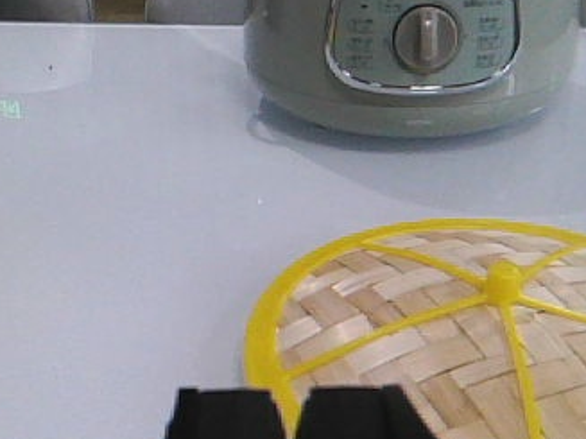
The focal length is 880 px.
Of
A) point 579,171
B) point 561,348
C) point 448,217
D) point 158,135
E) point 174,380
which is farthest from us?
point 158,135

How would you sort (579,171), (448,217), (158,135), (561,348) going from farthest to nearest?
(158,135), (579,171), (448,217), (561,348)

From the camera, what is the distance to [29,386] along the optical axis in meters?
0.390

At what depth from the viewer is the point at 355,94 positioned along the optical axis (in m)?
0.572

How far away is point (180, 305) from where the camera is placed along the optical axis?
0.444 m

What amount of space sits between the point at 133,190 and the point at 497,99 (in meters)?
0.242

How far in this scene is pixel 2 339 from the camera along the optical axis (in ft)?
1.381

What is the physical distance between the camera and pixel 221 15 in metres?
0.945

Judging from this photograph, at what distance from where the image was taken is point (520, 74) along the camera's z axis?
576 millimetres

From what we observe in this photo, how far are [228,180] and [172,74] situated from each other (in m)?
0.209

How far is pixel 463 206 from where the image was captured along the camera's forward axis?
0.533m

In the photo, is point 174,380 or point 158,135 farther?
point 158,135

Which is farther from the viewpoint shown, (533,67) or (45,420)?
(533,67)

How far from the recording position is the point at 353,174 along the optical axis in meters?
0.573

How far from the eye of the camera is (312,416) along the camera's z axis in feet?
0.351

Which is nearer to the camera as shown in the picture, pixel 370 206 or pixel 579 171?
pixel 370 206

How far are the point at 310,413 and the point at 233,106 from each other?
58.2 cm

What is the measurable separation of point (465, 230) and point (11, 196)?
0.279 metres

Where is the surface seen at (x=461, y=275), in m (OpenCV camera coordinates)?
(0.075, 0.025, 0.393)

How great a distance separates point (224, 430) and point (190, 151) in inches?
20.12

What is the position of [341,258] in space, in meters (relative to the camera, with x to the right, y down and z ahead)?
(0.024, 0.020, 0.440)

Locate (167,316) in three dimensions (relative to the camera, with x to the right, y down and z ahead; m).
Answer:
(-0.062, 0.048, 0.436)

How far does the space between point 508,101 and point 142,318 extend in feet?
0.946
